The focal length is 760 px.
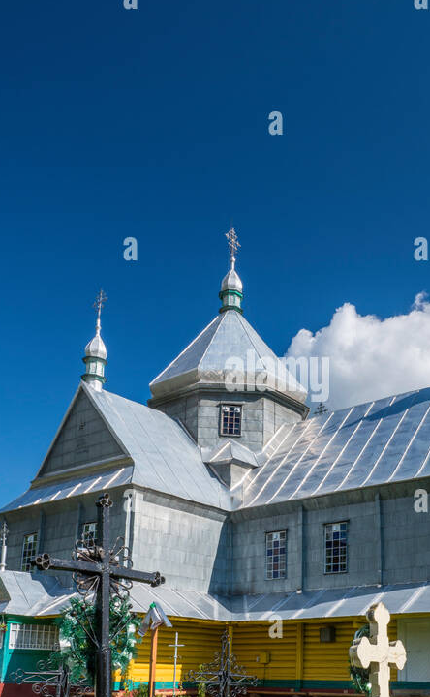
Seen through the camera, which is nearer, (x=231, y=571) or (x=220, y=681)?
(x=220, y=681)

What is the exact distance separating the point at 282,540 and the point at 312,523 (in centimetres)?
172

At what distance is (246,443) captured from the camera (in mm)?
35285

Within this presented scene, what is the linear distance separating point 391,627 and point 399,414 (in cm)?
870

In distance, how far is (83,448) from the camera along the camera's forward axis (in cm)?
3257

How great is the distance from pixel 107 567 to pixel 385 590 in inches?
859

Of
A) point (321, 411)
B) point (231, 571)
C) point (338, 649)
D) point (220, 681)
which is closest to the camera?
point (220, 681)

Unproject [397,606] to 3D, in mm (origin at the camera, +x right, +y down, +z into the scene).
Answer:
(5767, 8212, 23153)

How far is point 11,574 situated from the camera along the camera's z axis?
28371mm

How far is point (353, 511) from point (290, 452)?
6.56m

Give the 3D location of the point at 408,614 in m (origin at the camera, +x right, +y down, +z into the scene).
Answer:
(6.06, 8.40, 22.95)

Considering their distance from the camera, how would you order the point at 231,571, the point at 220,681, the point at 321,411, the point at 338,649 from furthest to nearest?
the point at 321,411 → the point at 231,571 → the point at 338,649 → the point at 220,681

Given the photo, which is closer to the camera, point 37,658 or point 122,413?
point 37,658

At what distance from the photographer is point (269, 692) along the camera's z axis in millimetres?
27046

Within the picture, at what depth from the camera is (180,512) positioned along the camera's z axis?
2985cm

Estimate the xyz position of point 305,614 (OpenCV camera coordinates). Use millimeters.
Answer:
(3167, 9397, 25926)

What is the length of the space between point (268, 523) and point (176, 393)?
9.34m

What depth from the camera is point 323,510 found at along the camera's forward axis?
28.5 meters

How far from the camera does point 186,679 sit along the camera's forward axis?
89.4 feet

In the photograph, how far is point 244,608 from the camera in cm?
2894

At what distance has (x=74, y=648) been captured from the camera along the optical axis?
7905 mm

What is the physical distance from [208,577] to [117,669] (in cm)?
2068
